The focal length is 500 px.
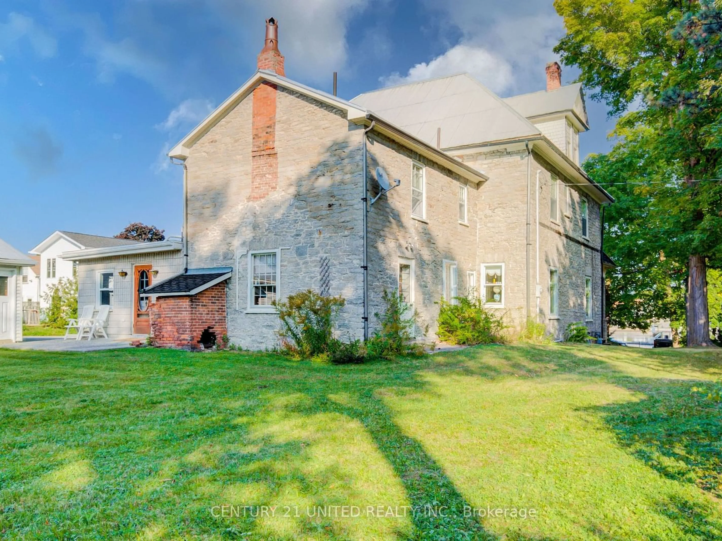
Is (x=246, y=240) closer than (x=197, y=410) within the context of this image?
No

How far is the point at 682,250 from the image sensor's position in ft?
53.2

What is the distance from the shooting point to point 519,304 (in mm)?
15255

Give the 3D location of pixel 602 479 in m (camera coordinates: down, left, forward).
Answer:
(1.53, -1.77, 3.60)

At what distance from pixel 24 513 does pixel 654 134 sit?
59.7 ft

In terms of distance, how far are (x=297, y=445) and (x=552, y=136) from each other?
59.4ft

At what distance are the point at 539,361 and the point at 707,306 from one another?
12122 mm

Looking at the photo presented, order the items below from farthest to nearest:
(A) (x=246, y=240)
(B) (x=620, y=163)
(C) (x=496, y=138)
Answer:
1. (B) (x=620, y=163)
2. (C) (x=496, y=138)
3. (A) (x=246, y=240)

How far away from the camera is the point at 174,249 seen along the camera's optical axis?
15251mm

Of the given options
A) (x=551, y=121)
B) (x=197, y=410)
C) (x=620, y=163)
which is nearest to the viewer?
(x=197, y=410)

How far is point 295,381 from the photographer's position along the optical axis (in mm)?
7912

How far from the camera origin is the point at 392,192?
40.4 feet

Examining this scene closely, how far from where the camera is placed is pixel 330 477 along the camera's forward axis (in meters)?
3.69

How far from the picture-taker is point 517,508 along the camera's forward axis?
3177 millimetres

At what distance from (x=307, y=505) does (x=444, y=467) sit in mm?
1228

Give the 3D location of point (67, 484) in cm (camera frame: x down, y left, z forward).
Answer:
(152, 207, 356)

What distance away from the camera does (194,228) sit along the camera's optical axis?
14.3m

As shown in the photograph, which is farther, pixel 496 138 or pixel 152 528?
pixel 496 138

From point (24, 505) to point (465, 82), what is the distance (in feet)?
61.1

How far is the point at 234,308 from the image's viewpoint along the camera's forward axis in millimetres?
13128

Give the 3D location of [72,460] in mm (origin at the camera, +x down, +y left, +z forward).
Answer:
(1540, 2333, 4080)

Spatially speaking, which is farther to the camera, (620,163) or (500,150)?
(620,163)

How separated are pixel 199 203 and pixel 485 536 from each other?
42.7 ft
